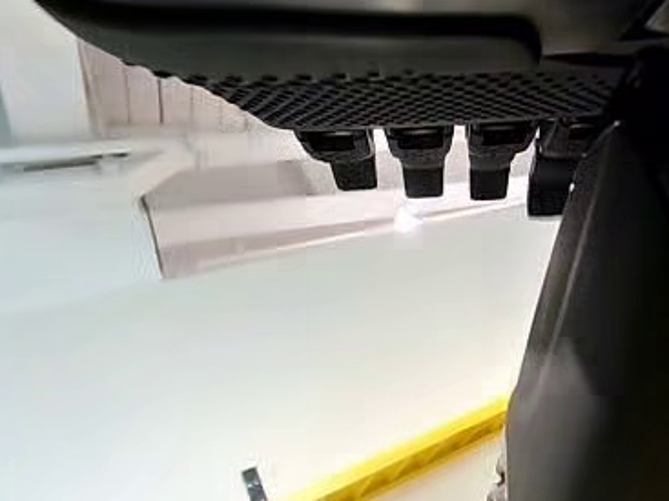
Q1. From this vantage point, how far off is pixel x=318, y=81?
[1] 8 cm
[2] 16 cm
A1. 1

Q2. the camera and pixel x=274, y=62 more than 10 cm apart?
[1] No
[2] Yes
A2. 1

Q3. I want the one farther from the camera, pixel x=314, y=126 or pixel x=598, y=456.
[1] pixel x=314, y=126
[2] pixel x=598, y=456
A3. 1

Q4. Please tell me the depth of pixel x=283, y=121 as seen from the camera.
[1] 29 cm
[2] 17 cm
[3] 6 cm
[4] 10 cm
A4. 4

Q5. Let me know the depth of pixel x=68, y=17.
[1] 7 cm
[2] 4 cm
A5. 1

Q6. What's the z-distance of pixel x=586, y=252 from the camera? Roughly is fine.
A6. 6 cm

